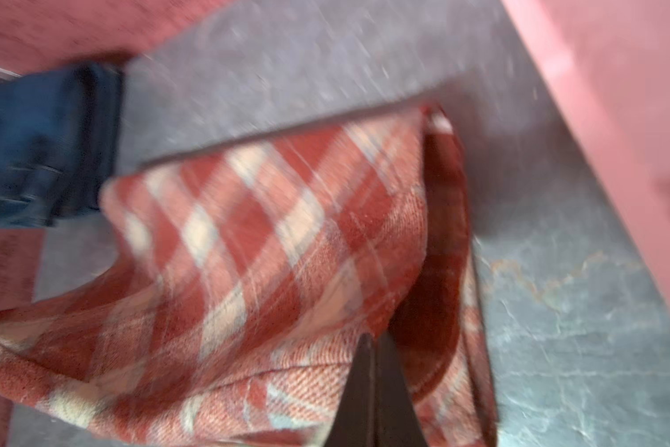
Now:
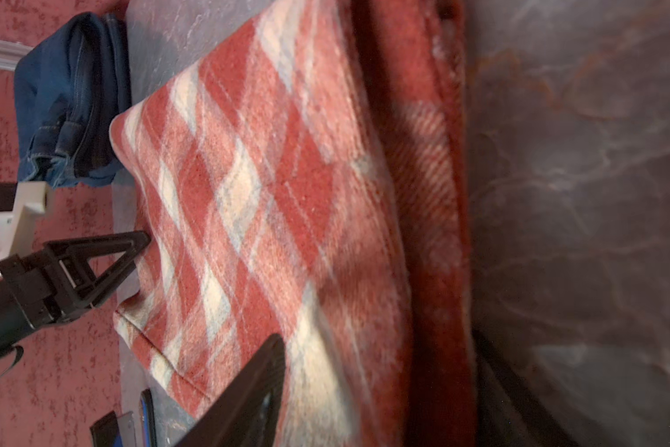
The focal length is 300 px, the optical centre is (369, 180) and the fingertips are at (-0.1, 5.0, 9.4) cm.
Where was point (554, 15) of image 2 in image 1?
[537, 254]
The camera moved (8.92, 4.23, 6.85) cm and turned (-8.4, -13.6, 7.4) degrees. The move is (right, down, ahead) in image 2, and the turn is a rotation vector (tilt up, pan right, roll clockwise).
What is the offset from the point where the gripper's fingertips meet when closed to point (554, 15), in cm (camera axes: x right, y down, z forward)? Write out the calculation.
In image 1: (537, 254)
Lens distortion: small, but non-square pixels can throw off triangulation
Depth ≈ 7.9 cm
Right of the camera ≈ 4.9 cm
Down from the camera ≈ -4.1 cm
From the fingertips = (right, down, depth) - fingertips = (4.9, -4.1, 7.9) - (-0.1, 5.0, 9.4) = (5.0, -9.1, -1.5) cm
Between the fingers? no
